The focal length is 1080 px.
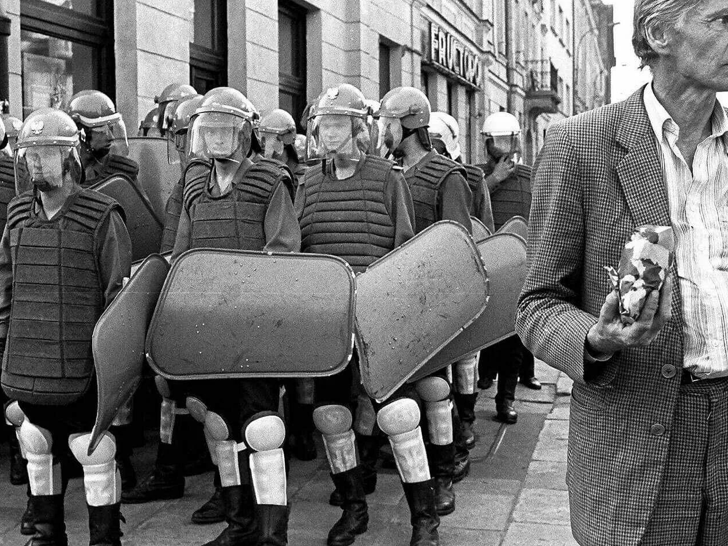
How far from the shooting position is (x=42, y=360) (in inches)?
158

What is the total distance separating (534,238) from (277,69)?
9.10m

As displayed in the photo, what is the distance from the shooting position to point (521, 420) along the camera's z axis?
284 inches

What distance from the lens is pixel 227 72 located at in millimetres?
10230

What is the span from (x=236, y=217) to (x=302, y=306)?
644mm

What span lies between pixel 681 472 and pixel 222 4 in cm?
887

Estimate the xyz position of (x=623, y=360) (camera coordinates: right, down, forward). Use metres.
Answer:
(0.49, 0.16, 2.06)

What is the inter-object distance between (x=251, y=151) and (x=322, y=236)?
0.49 meters

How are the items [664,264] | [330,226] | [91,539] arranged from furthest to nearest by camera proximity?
[330,226] > [91,539] > [664,264]

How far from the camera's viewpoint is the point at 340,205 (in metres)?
4.79

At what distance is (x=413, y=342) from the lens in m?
4.24

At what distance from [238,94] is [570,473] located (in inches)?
111

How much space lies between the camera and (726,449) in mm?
2093

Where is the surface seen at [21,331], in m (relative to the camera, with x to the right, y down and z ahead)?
(-1.30, 0.22, 4.09)

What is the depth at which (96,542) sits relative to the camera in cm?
405

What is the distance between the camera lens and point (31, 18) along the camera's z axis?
7176 mm

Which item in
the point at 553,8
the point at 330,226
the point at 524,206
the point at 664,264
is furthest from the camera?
the point at 553,8

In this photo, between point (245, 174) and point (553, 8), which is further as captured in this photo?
point (553, 8)

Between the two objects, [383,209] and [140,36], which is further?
[140,36]

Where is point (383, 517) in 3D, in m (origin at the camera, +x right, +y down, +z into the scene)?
(0.09, 1.11, 4.92)

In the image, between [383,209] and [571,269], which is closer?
[571,269]

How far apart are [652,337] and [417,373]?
2567 millimetres

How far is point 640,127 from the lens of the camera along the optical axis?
6.96ft
